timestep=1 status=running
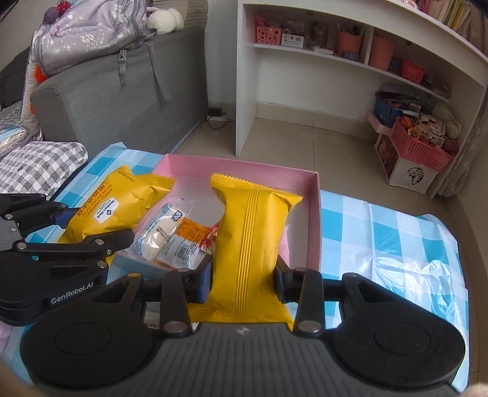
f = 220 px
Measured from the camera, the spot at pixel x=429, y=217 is 364 millimeters away.
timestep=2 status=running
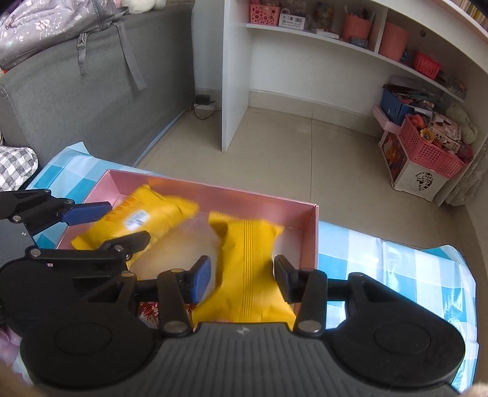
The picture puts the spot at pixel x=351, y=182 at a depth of 792 millimeters.
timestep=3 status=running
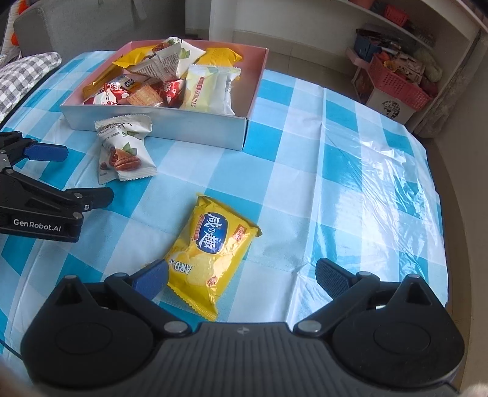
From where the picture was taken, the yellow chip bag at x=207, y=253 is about 163 millimeters away.
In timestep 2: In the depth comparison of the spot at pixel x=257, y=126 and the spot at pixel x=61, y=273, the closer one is the spot at pixel x=61, y=273.
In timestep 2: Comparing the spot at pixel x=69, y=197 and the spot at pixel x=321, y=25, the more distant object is the spot at pixel x=321, y=25.
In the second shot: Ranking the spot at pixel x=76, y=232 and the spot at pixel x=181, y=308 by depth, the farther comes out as the spot at pixel x=76, y=232.
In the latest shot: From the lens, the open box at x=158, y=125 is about 223 millimeters away.
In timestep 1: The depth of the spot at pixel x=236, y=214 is 136 millimeters.
